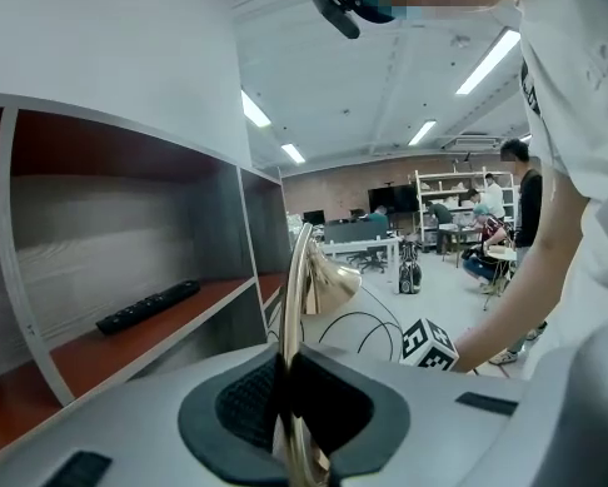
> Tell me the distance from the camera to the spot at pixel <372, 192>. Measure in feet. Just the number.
16
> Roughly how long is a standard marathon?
About 42 kilometres
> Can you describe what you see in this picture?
A gripper holds a shiny gold-coloured metal object beside a shelf with a black remote on it, while several people work in a bright room behind.
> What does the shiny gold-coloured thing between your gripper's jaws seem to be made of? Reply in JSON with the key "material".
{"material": "metal"}
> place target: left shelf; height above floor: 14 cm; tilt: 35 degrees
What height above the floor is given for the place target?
14 cm
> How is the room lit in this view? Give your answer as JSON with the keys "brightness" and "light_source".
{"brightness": "bright", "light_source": "ceiling lights"}
